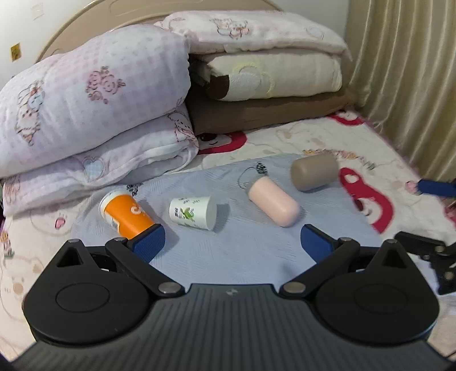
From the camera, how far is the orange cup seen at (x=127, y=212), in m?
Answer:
Maybe 0.362 m.
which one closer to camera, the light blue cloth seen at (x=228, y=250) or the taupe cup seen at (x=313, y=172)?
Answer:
I'd say the light blue cloth.
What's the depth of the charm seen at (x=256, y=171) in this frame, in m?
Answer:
That's 0.534 m.
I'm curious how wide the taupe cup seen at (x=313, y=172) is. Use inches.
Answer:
Around 3.1 in across.
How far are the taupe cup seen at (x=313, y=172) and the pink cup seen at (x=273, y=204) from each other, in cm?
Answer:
That's roughly 12.6 cm.
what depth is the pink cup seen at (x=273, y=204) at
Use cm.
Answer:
The depth is 40.5 cm.
